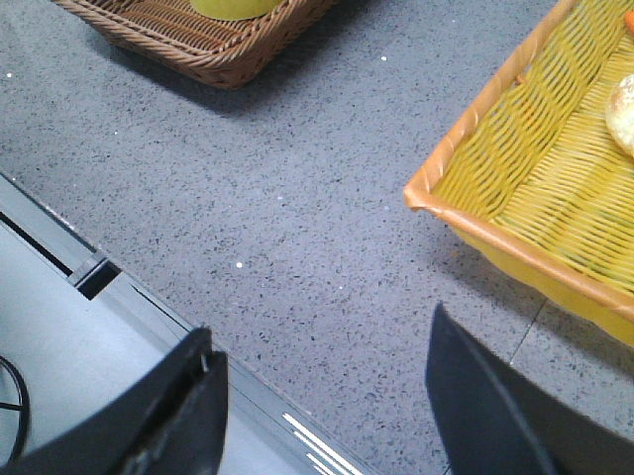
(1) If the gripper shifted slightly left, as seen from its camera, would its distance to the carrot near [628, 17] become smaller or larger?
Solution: larger
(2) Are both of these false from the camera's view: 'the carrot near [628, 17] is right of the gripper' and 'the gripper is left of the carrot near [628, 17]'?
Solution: no
